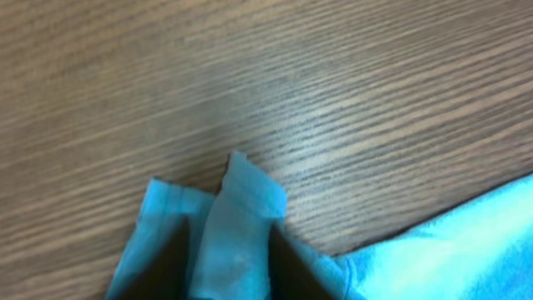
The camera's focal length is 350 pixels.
* **fingertips to the fabric at pixel column 491, row 252:** 12.4 cm.
